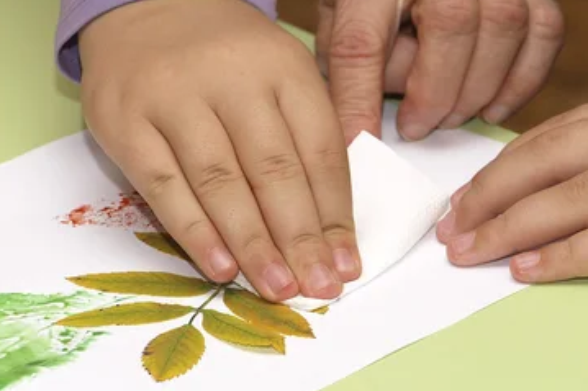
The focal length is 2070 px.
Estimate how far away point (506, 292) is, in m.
0.82
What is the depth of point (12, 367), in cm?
76.7
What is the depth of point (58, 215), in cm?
87.6
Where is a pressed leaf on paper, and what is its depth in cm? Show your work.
Position in the image: (144, 283)
Opposite edges: (67, 280), (210, 287)
Span in pixels = √((210 - 67)² + (287 - 280)²) = 143 px
Real span ≈ 5.7 cm
Depth = focal length · real span / span in pixels = 2070 · 5.7 / 143 = 82.5 cm
